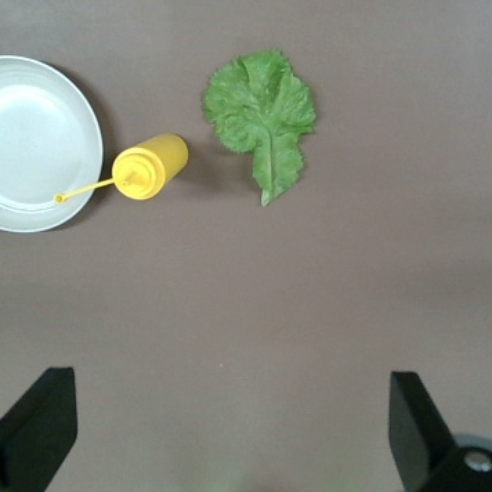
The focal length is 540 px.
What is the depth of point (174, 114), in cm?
60.9
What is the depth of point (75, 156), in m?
0.61
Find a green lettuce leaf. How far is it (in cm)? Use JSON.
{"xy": [259, 107], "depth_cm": 58.8}
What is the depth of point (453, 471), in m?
0.10
